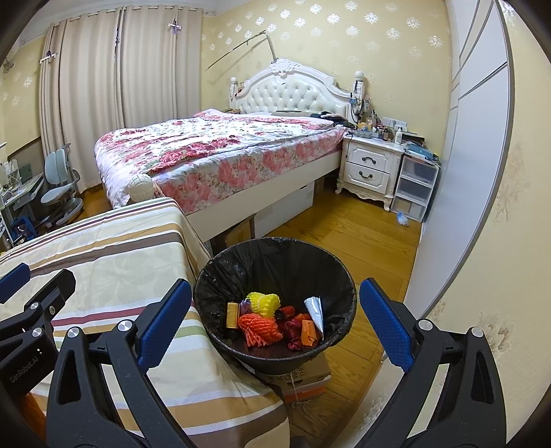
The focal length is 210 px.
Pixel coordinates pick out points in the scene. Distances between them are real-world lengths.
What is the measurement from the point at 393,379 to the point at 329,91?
2320 mm

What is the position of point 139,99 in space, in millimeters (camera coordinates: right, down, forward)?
(-1845, -1656, 2061)

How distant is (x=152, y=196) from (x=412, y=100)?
2.151 m

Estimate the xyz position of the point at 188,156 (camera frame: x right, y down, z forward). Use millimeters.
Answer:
(-343, -259, 757)

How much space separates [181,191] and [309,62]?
2146 mm

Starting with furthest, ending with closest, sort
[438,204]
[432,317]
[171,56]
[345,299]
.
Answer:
[171,56], [438,204], [432,317], [345,299]

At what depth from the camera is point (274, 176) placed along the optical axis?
1.165 meters

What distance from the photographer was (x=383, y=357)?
65.8 cm

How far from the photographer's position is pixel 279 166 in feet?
3.804

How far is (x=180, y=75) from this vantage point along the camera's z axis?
236.7 centimetres

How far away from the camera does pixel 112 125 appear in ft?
6.308

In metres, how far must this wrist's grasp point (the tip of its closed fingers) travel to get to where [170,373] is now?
0.153

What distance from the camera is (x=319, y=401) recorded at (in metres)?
0.554

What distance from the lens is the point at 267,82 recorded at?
2224 mm

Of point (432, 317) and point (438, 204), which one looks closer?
point (432, 317)

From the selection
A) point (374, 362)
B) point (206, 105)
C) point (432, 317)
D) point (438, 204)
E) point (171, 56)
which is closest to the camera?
point (432, 317)

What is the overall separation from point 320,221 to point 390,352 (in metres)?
1.505

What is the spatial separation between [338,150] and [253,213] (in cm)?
104.6

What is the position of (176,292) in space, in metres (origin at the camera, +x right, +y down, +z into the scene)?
(-0.049, 0.035, 0.093)

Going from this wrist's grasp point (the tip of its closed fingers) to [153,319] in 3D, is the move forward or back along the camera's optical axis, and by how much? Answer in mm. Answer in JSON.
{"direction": "back", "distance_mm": 59}

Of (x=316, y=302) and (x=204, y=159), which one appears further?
(x=204, y=159)

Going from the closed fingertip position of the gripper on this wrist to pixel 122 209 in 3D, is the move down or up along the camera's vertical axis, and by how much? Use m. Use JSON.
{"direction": "up", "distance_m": 0.069}

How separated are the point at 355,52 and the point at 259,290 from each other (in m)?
2.320

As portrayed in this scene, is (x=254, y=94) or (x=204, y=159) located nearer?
(x=204, y=159)

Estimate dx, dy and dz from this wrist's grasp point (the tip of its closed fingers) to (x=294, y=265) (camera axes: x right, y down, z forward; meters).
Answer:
(0.037, 0.054, 0.310)

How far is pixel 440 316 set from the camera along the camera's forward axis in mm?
326

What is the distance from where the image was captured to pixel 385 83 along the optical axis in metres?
1.523
